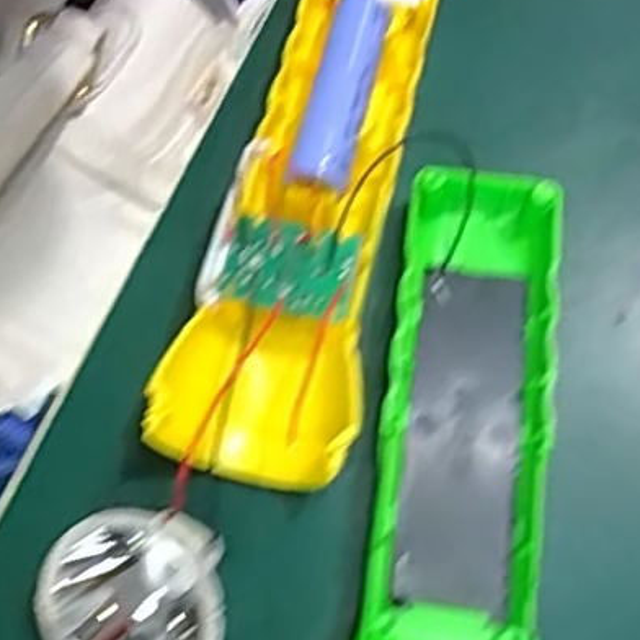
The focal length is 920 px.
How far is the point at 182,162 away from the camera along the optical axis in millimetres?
299

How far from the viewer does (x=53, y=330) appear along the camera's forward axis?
0.279 metres

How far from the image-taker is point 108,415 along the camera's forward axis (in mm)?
266

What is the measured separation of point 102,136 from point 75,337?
0.061 m

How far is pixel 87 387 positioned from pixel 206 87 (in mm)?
104

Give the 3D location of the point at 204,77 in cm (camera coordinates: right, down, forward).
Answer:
(-3.8, -8.0, 29.6)

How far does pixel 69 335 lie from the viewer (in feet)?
0.929

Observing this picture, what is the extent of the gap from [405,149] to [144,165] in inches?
3.24

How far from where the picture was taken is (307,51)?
0.943 ft

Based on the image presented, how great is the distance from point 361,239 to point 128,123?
0.084 metres

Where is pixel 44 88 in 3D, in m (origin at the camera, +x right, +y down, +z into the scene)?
(-0.076, -0.064, 0.250)

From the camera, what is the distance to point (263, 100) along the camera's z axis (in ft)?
0.909

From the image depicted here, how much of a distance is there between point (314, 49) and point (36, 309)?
0.116 metres

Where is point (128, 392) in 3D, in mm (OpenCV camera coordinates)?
(-54, 19, 266)

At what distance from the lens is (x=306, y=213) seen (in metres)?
0.253

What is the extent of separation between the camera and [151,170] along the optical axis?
287 mm

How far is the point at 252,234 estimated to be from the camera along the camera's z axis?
0.251m
